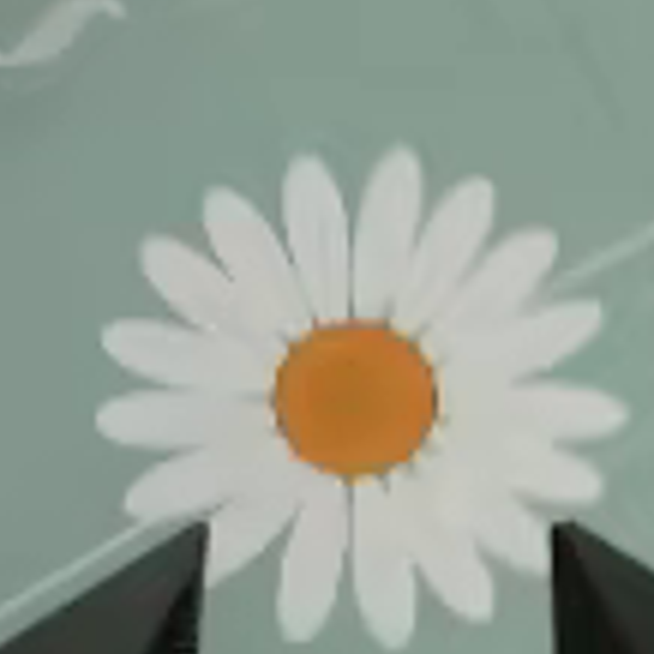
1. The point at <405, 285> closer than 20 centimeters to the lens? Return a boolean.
false
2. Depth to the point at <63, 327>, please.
0.342 meters, roughly.
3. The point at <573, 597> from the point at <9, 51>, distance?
0.222 meters or so.
